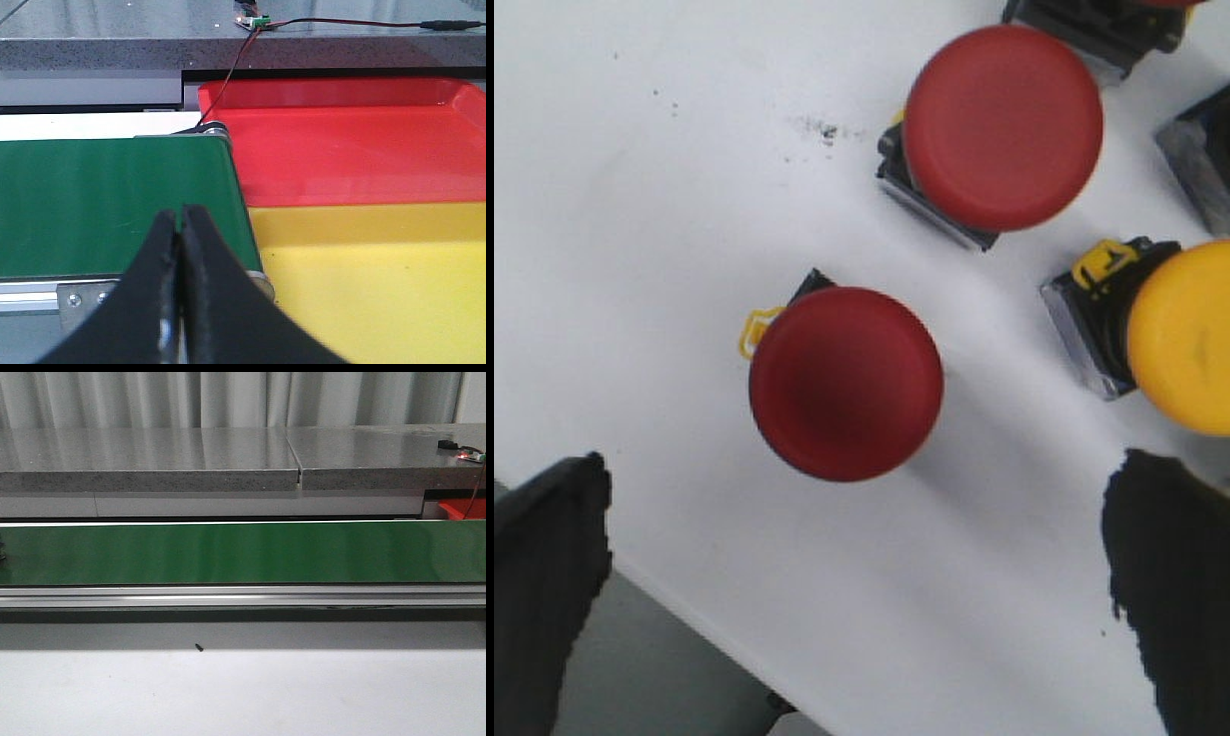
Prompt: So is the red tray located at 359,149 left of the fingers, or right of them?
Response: Right.

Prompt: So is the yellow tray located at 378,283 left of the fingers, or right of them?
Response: Right.

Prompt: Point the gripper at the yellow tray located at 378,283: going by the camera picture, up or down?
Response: Down.

